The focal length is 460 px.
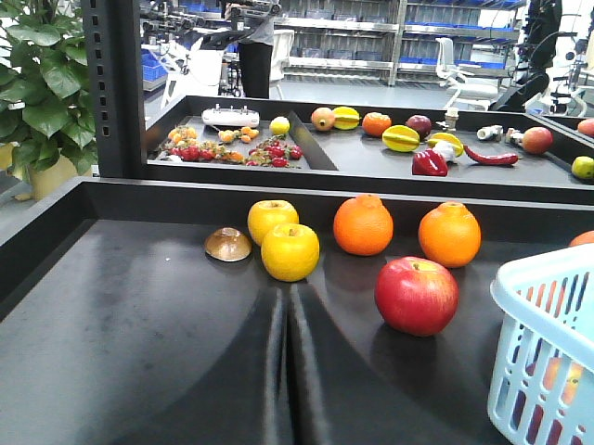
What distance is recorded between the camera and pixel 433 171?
1044 millimetres

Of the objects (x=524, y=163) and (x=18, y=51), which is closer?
(x=524, y=163)

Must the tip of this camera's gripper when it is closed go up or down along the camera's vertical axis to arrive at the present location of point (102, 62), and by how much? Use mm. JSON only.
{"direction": "up", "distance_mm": 260}

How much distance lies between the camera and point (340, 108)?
150.2 centimetres

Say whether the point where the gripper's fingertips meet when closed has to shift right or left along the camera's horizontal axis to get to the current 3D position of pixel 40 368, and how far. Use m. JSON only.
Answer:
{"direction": "left", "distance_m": 0.252}

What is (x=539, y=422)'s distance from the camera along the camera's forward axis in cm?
37.5

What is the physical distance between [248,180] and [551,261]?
568 mm

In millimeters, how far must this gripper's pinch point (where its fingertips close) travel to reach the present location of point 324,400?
52

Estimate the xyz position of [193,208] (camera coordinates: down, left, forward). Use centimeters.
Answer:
(0.6, 16.5, 79.9)

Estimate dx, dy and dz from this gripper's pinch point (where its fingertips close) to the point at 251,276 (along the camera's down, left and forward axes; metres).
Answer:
(0.074, 0.054, 0.540)

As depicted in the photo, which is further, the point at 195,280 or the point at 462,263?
the point at 462,263

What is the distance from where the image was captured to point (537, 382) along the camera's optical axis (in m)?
0.373

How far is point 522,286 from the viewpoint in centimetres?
41.5

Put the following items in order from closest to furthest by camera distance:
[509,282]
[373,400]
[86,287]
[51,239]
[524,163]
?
[373,400] < [509,282] < [86,287] < [51,239] < [524,163]

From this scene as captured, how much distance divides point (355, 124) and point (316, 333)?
145.6 centimetres

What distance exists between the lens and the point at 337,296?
0.631m

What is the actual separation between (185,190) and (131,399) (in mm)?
401

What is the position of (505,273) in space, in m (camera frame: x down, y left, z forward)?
(0.060, -0.190, 0.405)

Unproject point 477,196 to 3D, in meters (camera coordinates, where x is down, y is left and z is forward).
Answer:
(-0.017, -0.370, 0.903)

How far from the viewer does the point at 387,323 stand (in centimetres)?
58.1

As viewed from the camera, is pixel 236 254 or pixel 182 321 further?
pixel 236 254

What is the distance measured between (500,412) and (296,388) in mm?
395

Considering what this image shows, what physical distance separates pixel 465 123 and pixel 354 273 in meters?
1.062

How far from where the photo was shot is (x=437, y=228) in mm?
699

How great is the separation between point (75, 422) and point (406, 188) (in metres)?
0.683

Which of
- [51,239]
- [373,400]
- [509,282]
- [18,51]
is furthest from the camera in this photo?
[18,51]

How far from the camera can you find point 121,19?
0.740 meters
